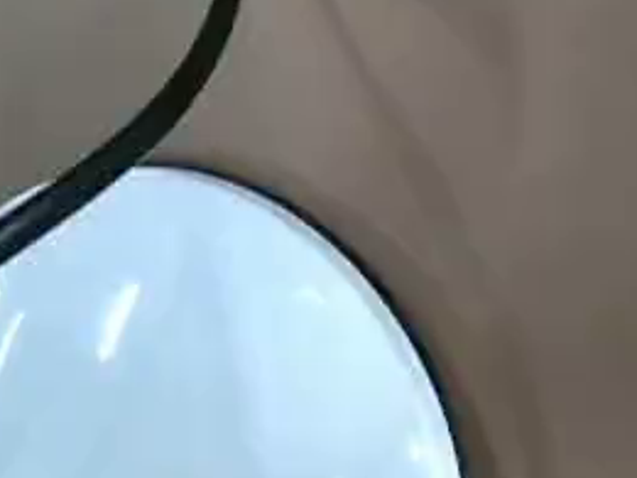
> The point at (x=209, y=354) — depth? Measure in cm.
The depth is 19 centimetres.
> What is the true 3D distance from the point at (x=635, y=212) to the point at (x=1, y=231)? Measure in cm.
11 centimetres
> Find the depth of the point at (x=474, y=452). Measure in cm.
Around 18 centimetres.
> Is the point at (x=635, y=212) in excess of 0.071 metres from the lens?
Yes.
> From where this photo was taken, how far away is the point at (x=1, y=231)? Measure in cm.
Close to 15 centimetres.
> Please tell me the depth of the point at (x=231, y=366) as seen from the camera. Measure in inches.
7 inches, roughly.
